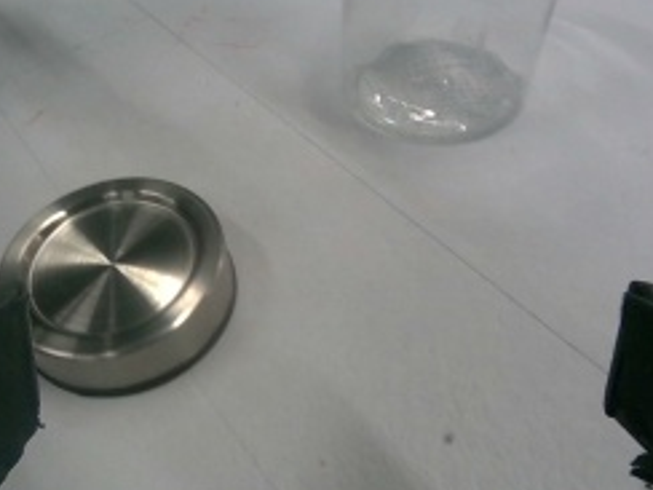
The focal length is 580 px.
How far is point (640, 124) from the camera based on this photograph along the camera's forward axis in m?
0.237

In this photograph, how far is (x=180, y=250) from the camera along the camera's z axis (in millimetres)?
176

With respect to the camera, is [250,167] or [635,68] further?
[635,68]

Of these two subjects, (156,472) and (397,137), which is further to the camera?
(397,137)

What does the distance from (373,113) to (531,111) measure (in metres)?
0.063

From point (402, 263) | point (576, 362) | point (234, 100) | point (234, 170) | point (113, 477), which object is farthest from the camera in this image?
point (234, 100)

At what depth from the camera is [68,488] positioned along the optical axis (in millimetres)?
147

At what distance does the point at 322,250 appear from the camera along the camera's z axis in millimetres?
199

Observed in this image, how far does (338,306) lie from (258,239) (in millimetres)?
39

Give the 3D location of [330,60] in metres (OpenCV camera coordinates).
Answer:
(0.001, -0.085, 0.272)

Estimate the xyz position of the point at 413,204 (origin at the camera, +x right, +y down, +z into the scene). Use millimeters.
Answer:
(30, -14, 212)

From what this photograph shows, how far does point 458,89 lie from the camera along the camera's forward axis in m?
0.231

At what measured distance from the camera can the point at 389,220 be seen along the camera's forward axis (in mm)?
207

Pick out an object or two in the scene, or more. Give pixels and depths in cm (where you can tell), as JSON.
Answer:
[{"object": "jar", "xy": [445, 38]}, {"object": "lid", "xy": [116, 279], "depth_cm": 16.9}]

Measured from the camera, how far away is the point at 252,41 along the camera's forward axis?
284 mm

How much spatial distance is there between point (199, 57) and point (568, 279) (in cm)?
19.0

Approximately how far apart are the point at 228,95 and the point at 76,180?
77mm

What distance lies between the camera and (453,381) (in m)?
0.168
